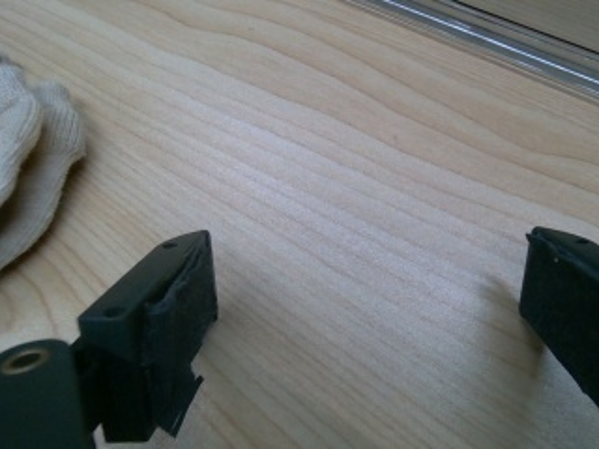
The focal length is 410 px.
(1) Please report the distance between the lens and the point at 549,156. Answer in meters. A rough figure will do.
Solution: 0.12 m
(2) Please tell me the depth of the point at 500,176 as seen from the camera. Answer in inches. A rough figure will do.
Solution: 5 in
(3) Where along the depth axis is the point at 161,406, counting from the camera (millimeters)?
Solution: 65 mm
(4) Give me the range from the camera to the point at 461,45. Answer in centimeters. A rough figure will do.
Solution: 15 cm
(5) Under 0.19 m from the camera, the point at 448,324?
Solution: yes
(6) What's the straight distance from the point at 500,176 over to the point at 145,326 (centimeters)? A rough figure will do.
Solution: 10 cm
